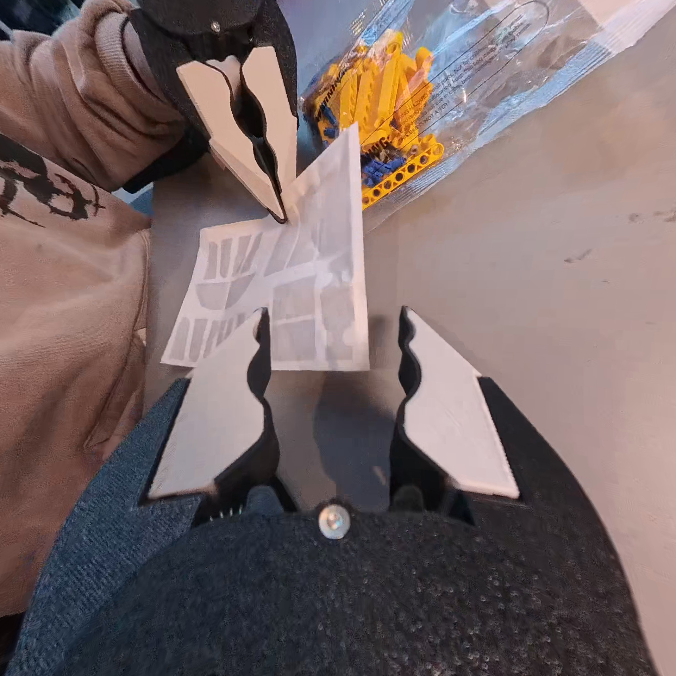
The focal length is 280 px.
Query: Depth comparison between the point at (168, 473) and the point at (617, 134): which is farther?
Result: point at (617, 134)
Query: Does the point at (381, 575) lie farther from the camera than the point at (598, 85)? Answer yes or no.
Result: no
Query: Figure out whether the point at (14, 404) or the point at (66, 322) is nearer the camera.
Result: point at (14, 404)
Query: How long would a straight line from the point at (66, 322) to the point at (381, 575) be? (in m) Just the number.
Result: 0.291
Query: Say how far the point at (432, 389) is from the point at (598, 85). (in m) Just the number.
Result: 0.210
